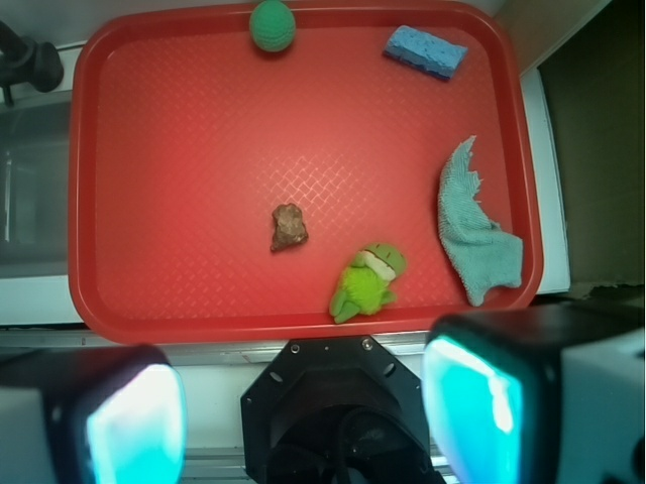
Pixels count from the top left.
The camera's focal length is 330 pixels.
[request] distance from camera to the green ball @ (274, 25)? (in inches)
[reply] ~11 inches
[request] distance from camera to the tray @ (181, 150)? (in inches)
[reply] ~12 inches
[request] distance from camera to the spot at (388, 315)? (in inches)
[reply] ~11 inches
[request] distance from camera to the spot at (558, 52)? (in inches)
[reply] ~11 inches
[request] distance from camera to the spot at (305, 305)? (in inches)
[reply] ~11 inches
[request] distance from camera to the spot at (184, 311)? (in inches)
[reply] ~11 inches
